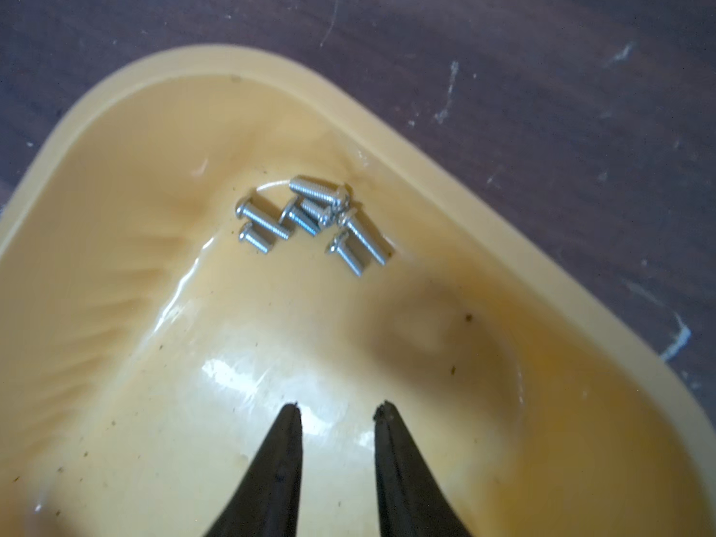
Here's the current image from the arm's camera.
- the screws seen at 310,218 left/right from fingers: left: 0.9 centimeters
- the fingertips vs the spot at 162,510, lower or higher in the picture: higher
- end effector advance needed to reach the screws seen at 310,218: 5.5 centimeters
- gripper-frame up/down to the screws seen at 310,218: up: 4.0 centimeters
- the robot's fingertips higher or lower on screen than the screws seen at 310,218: lower
